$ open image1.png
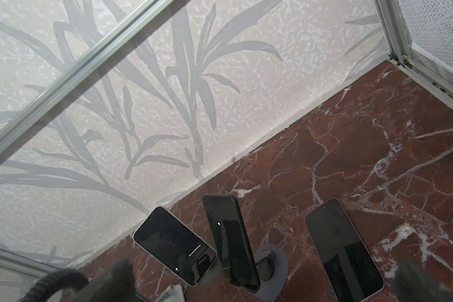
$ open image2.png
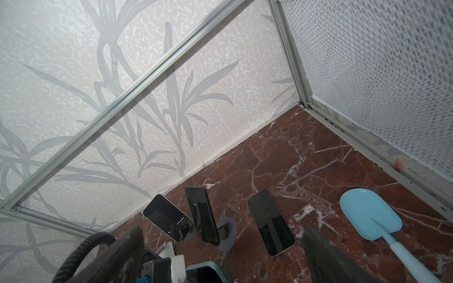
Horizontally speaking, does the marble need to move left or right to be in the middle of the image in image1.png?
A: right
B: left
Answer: B
